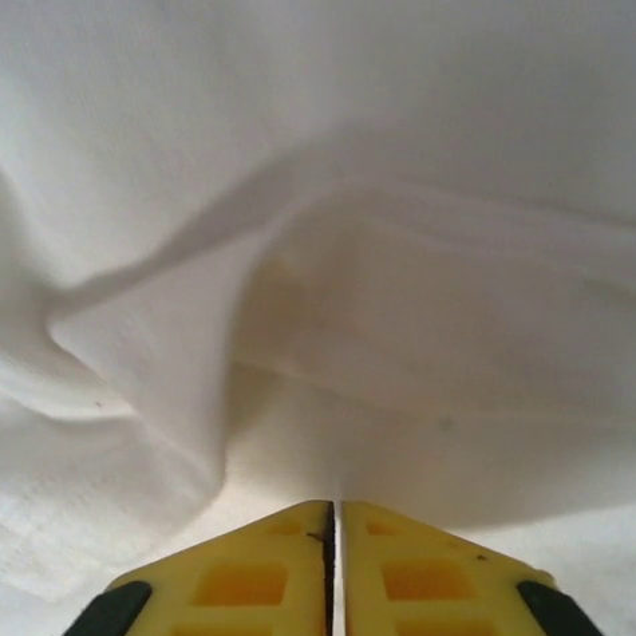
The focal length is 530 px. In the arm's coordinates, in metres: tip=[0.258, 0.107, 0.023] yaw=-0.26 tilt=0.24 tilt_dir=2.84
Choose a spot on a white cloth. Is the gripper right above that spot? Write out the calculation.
White cloth: pixel (439, 308)
Going straight down, the gripper lands at: (348, 484)
Offset right in the picture ~ 0.015 m
Offset up in the picture ~ 0.038 m
Picture right, in the arm's axes = (cos(yaw), sin(yaw)) = (cos(-0.26), sin(-0.26)) = (0.966, -0.257)
Picture up, in the arm's axes = (-sin(yaw), cos(yaw)) = (0.257, 0.966)
Move = offset right * picture right + offset up * picture up = 0.015 * (0.966, -0.257) + 0.038 * (0.257, 0.966) = (0.024, 0.033) m
Goal = tip + move = (0.258, 0.107) + (0.024, 0.033) = (0.282, 0.140) m
Distance to move = sqrt(0.024**2 + 0.033**2) = 0.041 m
Lined up (within 0.02 m)? 0.041 >= 0.02, so no
